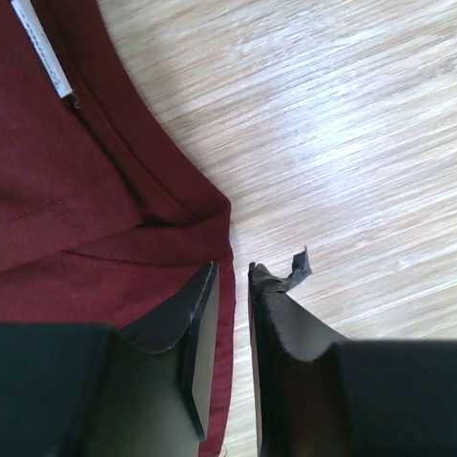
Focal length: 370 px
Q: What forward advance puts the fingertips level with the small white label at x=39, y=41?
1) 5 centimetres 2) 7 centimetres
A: 1
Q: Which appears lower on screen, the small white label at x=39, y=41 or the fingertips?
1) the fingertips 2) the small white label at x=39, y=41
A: 1
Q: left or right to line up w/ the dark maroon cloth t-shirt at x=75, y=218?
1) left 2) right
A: 1
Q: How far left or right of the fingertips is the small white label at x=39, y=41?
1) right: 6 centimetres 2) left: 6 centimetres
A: 2
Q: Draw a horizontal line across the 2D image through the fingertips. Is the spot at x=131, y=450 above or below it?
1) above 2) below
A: 2
